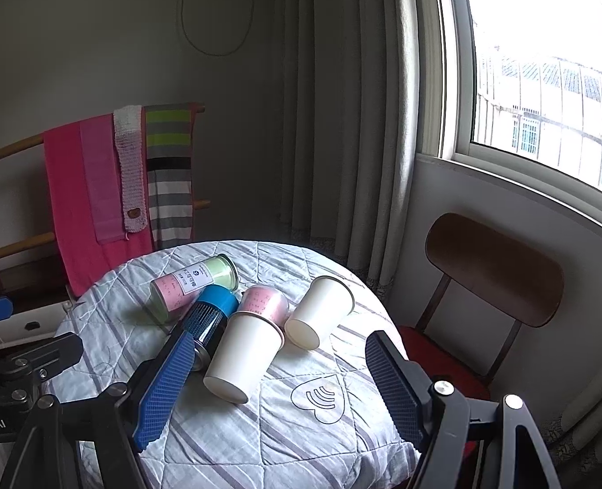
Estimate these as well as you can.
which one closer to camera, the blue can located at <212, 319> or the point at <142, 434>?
Going with the point at <142, 434>.
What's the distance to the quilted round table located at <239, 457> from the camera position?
Estimated at 19.2 centimetres.
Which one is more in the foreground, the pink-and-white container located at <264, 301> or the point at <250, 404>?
Pretty sure it's the point at <250, 404>.
